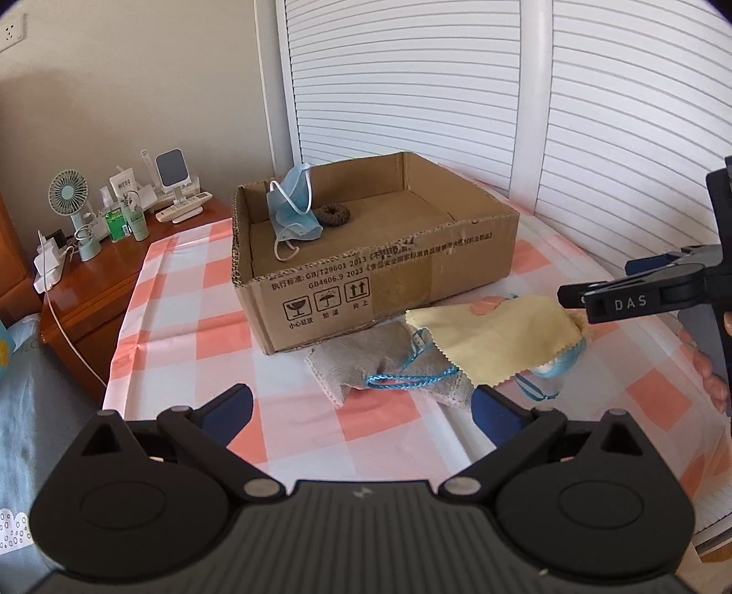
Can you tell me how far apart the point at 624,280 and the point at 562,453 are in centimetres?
15.5

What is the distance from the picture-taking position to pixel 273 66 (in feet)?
2.653

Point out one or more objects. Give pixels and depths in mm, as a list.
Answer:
- bench (192, 293): 352 mm
- wooden nightstand (91, 283): 496 mm
- brown scrunchie (332, 214): 429 mm
- cardboard box (388, 293): 277 mm
- yellow cloth (499, 340): 208 mm
- grey drawstring pouch (366, 361): 237 mm

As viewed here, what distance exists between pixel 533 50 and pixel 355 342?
1.505ft

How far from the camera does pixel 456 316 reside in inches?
10.29

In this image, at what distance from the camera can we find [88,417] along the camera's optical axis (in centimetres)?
47.4

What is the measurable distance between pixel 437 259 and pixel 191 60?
0.905 m

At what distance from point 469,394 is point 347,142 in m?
0.758

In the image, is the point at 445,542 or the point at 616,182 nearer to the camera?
the point at 445,542

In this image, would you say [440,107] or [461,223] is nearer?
[461,223]

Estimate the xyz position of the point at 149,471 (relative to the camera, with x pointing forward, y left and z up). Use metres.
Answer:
(0.056, 0.045, -0.035)

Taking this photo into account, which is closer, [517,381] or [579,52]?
[517,381]

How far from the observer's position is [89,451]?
0.197ft

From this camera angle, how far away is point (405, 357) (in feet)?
0.809

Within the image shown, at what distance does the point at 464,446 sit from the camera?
202 millimetres

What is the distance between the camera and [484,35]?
397mm

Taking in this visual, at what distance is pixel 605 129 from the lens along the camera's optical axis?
322mm

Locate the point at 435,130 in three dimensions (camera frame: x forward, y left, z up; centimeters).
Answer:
(58.8, -14.1, 33.8)
